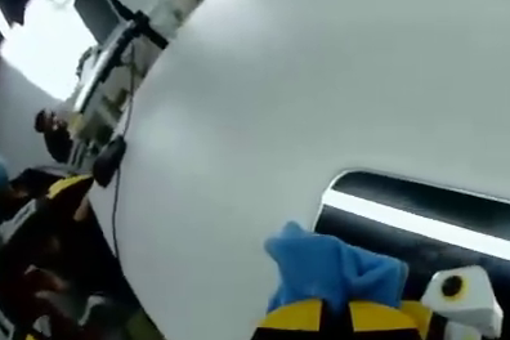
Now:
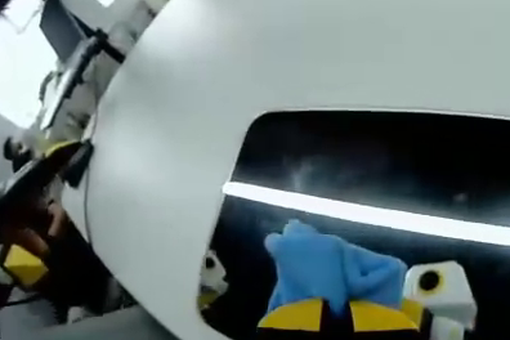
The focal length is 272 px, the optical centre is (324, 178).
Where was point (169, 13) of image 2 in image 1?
[216, 0]
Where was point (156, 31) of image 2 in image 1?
[201, 19]
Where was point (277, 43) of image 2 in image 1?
[356, 58]
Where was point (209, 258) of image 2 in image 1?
hidden
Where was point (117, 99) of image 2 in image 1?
[155, 91]
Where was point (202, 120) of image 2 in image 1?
[257, 148]
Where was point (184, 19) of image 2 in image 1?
[233, 9]
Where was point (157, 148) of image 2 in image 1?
[199, 170]
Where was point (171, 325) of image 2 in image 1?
out of view
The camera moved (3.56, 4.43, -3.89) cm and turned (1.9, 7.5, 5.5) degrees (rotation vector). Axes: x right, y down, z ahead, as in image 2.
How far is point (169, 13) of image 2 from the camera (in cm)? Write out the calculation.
In image 1: (216, 0)
Lens distortion: too large to triangulate
Estimated depth ≈ 48.2 cm
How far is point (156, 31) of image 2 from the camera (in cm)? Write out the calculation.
In image 1: (201, 19)
Lens distortion: too large to triangulate
Estimated depth ≈ 45.8 cm
